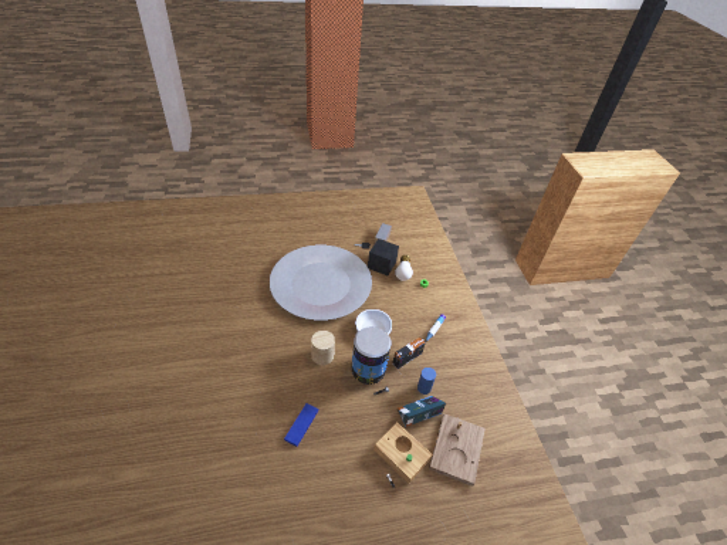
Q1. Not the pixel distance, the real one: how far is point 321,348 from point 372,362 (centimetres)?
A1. 12

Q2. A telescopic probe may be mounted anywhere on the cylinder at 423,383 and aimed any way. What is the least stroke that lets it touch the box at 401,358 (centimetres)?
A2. 5

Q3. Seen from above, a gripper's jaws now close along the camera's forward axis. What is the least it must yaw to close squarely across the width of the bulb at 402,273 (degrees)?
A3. 82

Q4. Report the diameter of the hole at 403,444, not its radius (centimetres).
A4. 3

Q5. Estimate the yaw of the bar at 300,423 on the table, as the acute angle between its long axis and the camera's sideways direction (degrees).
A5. 65

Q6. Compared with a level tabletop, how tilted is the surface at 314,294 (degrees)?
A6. 0

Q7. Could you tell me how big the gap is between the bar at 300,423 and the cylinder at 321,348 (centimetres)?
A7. 10

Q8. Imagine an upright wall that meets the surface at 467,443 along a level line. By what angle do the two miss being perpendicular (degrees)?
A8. 1

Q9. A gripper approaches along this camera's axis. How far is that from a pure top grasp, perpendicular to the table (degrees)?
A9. 44

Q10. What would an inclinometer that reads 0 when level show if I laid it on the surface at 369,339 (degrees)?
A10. 0

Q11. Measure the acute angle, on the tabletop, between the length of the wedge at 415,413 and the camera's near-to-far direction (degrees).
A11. 63

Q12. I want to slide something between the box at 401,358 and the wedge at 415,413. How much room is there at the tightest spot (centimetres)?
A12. 8

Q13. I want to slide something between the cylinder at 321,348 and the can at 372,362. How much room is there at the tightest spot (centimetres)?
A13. 4

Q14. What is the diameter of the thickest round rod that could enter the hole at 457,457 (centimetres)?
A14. 4

